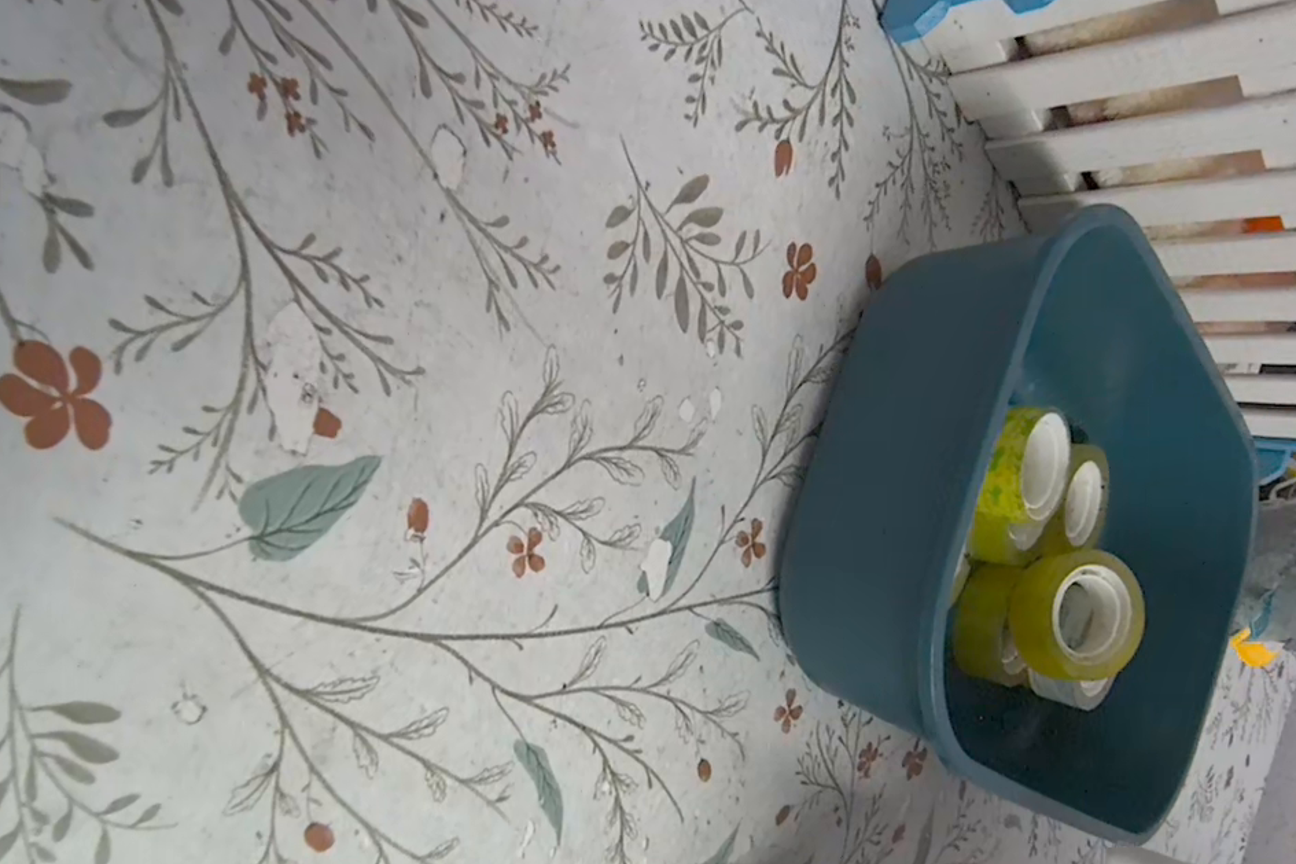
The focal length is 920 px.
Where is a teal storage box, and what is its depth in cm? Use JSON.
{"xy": [901, 449], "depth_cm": 26.9}
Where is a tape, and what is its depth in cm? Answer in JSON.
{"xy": [1074, 610], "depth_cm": 38.1}
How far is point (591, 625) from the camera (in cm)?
25.6
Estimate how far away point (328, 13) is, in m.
0.182
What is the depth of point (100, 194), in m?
0.163
